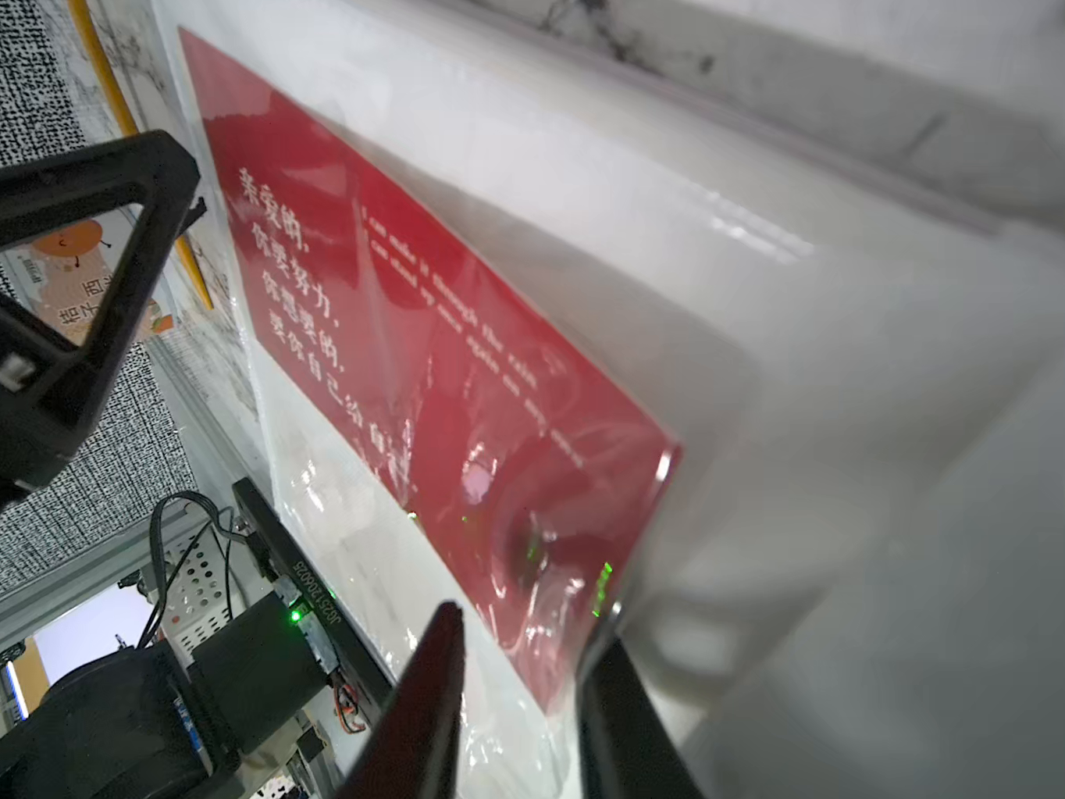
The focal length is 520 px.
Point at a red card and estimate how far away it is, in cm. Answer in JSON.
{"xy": [510, 446], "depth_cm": 9.6}
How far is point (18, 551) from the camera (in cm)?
51.7
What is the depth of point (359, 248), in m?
0.101
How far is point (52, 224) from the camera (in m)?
0.131
